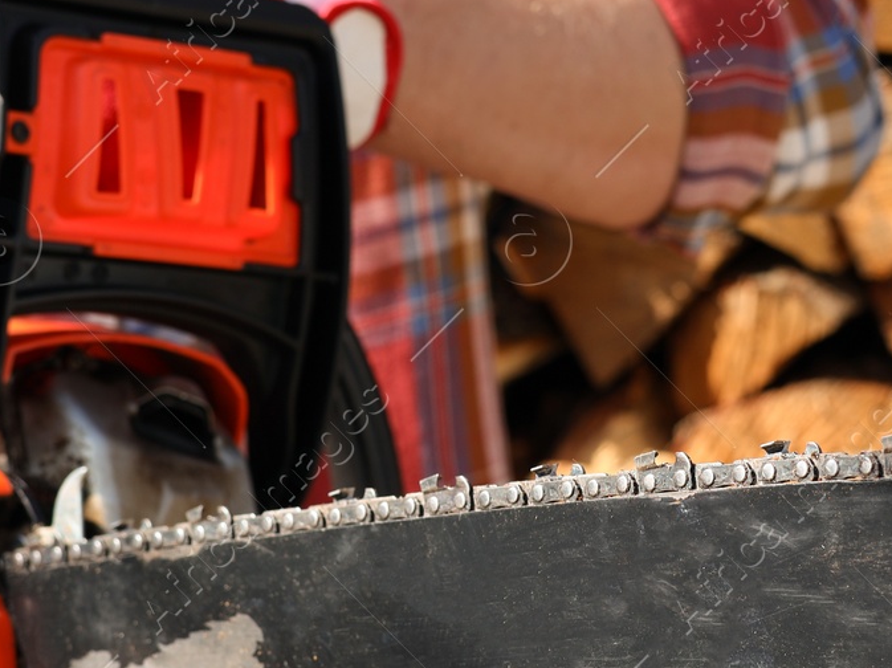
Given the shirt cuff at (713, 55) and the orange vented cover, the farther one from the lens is the shirt cuff.
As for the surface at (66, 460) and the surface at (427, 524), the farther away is the surface at (66, 460).
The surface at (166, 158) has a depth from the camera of 0.810 m.
